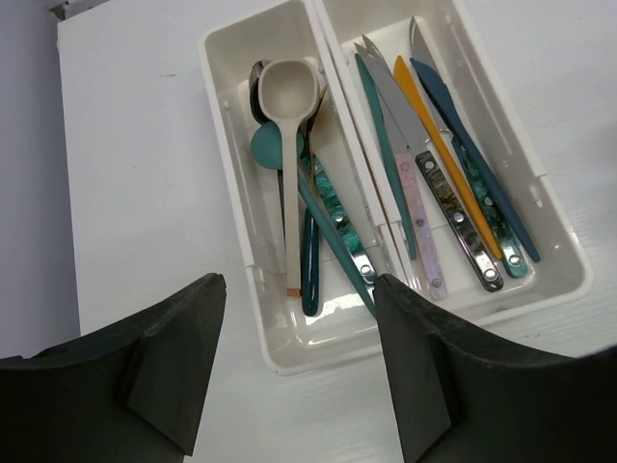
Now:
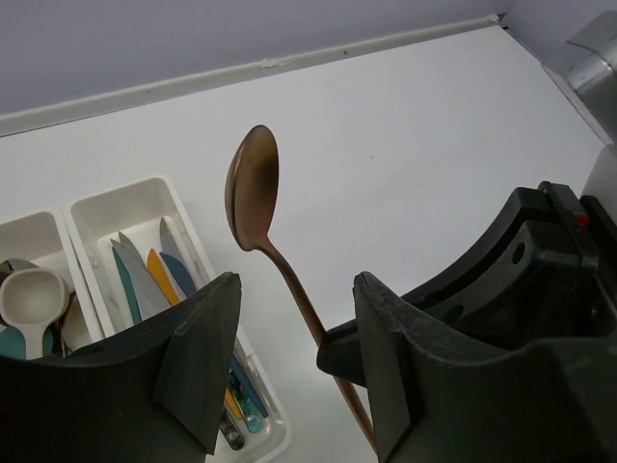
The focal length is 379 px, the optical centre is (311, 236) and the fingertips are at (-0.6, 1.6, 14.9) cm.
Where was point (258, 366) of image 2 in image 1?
[551, 193]
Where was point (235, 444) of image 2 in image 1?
[494, 283]
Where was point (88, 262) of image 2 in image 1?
[341, 57]
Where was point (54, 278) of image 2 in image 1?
[307, 71]
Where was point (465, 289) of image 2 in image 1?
out of view
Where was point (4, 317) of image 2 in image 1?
[263, 110]
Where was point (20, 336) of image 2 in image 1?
[277, 131]
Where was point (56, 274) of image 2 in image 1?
[309, 66]
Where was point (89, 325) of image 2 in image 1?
[344, 122]
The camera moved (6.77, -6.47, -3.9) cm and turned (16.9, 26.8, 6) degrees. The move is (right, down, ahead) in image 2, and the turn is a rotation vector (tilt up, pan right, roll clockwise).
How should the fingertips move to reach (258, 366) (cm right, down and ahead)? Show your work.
Same point in image 1: (551, 193)
Lens distortion: small
Without the rotation = (551, 193) rotated by (-16.9, -26.8, -6) degrees = (348, 293)
Disparity in x = 348 - 258 = 90 px
Pixels from centre = 348 - 311 = 37 px
Depth = (focal length · move right - pixels from centre · move ahead) / disparity = (379 · 6.77 - 37 · (-3.9)) / 90 = (2565.83 - (-144.3)) / 90 = 2710.13 / 90 = 30.1 cm
Right of the camera = (x - centre x) · depth / focal length = (258 - 311) · 30.1 / 379 = -4.2 cm
Down from the camera = (y - centre y) · depth / focal length = (366 - 236) · 30.1 / 379 = 10.3 cm
Offset = (right, down, depth) - fingertips = (-4.2, 10.3, 30.1) - (-0.6, 1.6, 14.9) = (-3.6, 8.7, 15.2) cm
Would the fingertips close on that exact spot? no
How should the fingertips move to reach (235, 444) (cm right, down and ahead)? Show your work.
Same point in image 1: (494, 283)
Lens distortion: small
Without the rotation = (494, 283) rotated by (-16.9, -26.8, -6) degrees = (319, 384)
Disparity in x = 319 - 235 = 84 px
Pixels from centre = 319 - 311 = 8 px
Depth = (focal length · move right - pixels from centre · move ahead) / disparity = (379 · 6.77 - 8 · (-3.9)) / 84 = (2565.83 - (-31.2)) / 84 = 2597.03 / 84 = 30.9 cm
Right of the camera ≈ -6.3 cm
Down from the camera ≈ 17.1 cm
Offset = (right, down, depth) - fingertips = (-6.3, 17.1, 30.9) - (-0.6, 1.6, 14.9) = (-5.7, 15.5, 16.0) cm
Would the fingertips close on that exact spot? no
